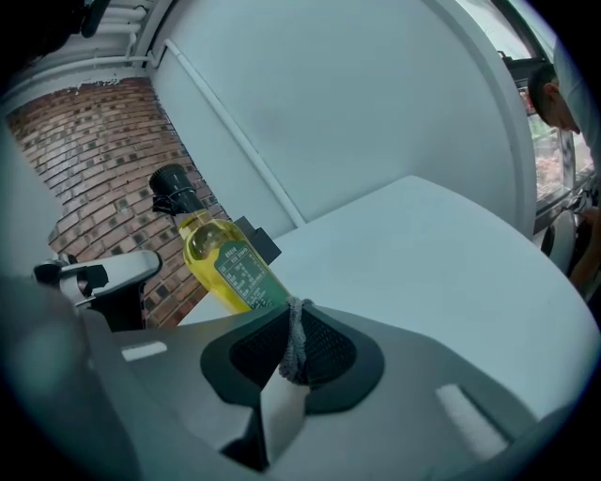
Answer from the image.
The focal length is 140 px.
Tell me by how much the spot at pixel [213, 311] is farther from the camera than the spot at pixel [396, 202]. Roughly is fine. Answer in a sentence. The depth gap between the spot at pixel [396, 202] and the farther spot at pixel [213, 311] is 6 cm.
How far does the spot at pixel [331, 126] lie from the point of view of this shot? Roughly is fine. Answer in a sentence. The distance from the camera to the spot at pixel [331, 126] is 37 cm.
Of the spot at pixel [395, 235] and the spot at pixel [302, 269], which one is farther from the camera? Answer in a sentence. For the spot at pixel [302, 269] versus the spot at pixel [395, 235], the deeper object is the spot at pixel [302, 269].
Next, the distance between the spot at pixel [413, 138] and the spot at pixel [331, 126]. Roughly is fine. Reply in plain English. Straight-line distance, the spot at pixel [413, 138] to the spot at pixel [331, 126]: 25 cm.
